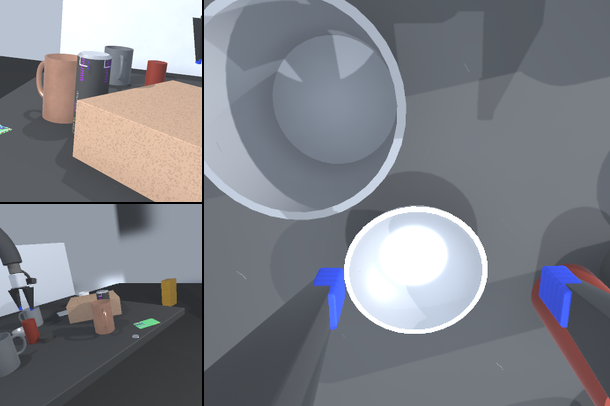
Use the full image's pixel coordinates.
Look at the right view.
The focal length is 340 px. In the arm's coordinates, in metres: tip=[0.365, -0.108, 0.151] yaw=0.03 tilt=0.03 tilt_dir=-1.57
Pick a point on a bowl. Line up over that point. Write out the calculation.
Bowl: pixel (415, 270)
Where the gripper would land: (425, 210)
Offset right in the picture ≈ -0.003 m
Offset up in the picture ≈ -0.050 m
Picture right, in the arm's axes = (cos(yaw), sin(yaw)) = (cos(0.03), sin(0.03)) = (1.000, 0.030)
Picture up, in the arm's axes = (-sin(yaw), cos(yaw)) = (-0.030, 1.000)
Move = offset right × picture right + offset up × picture up = -0.003 × (1.000, 0.030) + (-0.050) × (-0.030, 1.000) = (-0.002, -0.050) m
Target = tip + move = (0.365, -0.108) + (-0.002, -0.050) = (0.363, -0.158) m
Length of the move = √((-0.002)² + (-0.050)²) = 0.050 m
Lined up already (within 0.02 m)? 0.050 ≥ 0.02, so no
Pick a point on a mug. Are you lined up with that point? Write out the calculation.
Mug: pixel (286, 101)
Where the gripper would land: (425, 210)
Offset right in the picture ≈ -0.078 m
Offset up in the picture ≈ 0.058 m
Picture right, in the arm's axes = (cos(yaw), sin(yaw)) = (cos(0.03), sin(0.03)) = (1.000, 0.030)
Picture up, in the arm's axes = (-sin(yaw), cos(yaw)) = (-0.030, 1.000)
Move = offset right × picture right + offset up × picture up = -0.078 × (1.000, 0.030) + 0.058 × (-0.030, 1.000) = (-0.080, 0.056) m
Target = tip + move = (0.365, -0.108) + (-0.080, 0.056) = (0.285, -0.052) m
Length of the move = √((-0.080)² + 0.056²) = 0.098 m
Lined up (within 0.02 m)? 0.098 ≥ 0.02, so no
